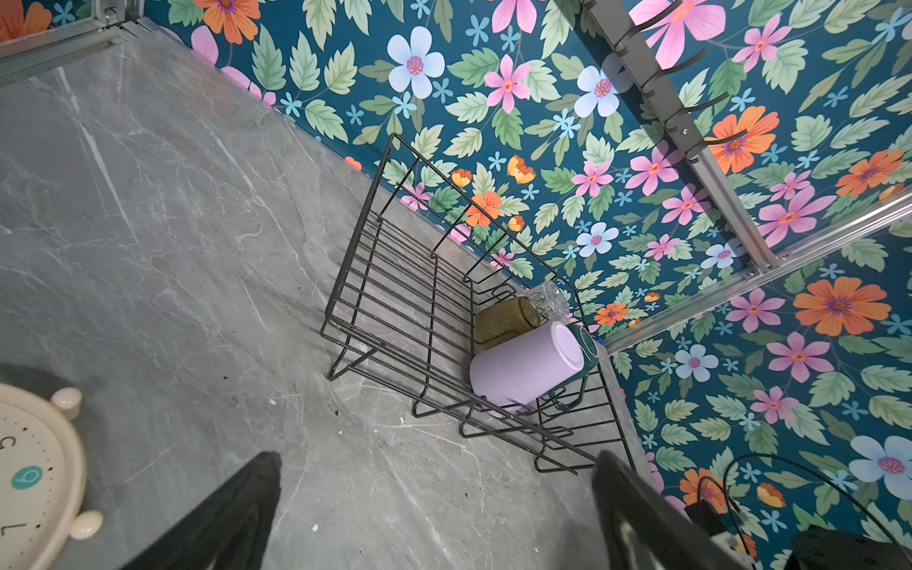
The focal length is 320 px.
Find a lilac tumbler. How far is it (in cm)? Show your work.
Position in the image: (527, 365)
Endpoints: (474, 392), (578, 344)
Size in pixels = √((578 − 474)² + (392 − 344)²) = 115 px
Real size ≈ 14.4 cm
Depth = focal length × real size / size in pixels = 320 × 14.4 / 115 = 40.1 cm
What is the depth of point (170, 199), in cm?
32.3
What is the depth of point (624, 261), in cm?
75.4
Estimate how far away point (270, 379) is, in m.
0.298
